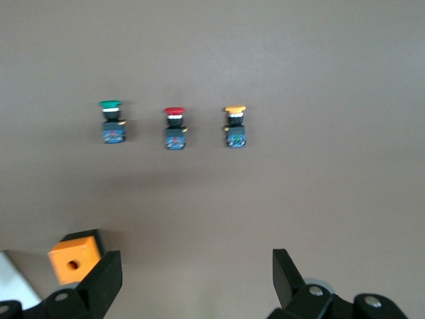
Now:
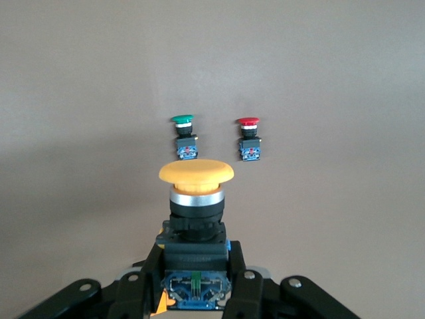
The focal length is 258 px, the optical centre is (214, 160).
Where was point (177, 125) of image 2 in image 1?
[103, 109]
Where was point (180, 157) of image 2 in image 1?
[105, 140]
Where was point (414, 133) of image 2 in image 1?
[357, 137]
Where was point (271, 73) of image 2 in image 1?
[201, 65]
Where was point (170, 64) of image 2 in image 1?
[100, 50]
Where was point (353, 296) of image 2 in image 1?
hidden
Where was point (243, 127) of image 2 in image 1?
[168, 116]
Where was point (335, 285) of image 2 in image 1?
[265, 280]
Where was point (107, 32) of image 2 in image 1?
[40, 16]
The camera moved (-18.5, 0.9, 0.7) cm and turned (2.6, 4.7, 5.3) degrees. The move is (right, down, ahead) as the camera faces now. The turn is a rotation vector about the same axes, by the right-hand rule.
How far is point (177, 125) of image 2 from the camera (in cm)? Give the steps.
Match in image 1: (103, 109)
Lens distortion: small
Corrected for the turn = (103, 109) rotated by (-2.6, -4.7, -5.3) degrees = (74, 131)
Shift in x = 74 - 177 = -103 px
Pixels from centre = 74 - 214 = -140 px
Depth = (focal length * move right - pixels from centre * move ahead) / shift = (258 * (-18.5) - (-140) * 0.7) / (-103) = (-4773 - (-98)) / (-103) = -4675 / (-103) = 45.4 cm
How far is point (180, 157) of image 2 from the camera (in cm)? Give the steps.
Match in image 1: (105, 140)
Lens distortion: small
Corrected for the turn = (105, 140) rotated by (-2.6, -4.7, -5.3) degrees = (78, 163)
Shift in x = 78 - 180 = -102 px
Pixels from centre = 78 - 214 = -136 px
Depth = (focal length * move right - pixels from centre * move ahead) / shift = (258 * (-18.5) - (-136) * 0.7) / (-102) = (-4773 - (-95.2)) / (-102) = -4677.8 / (-102) = 45.9 cm
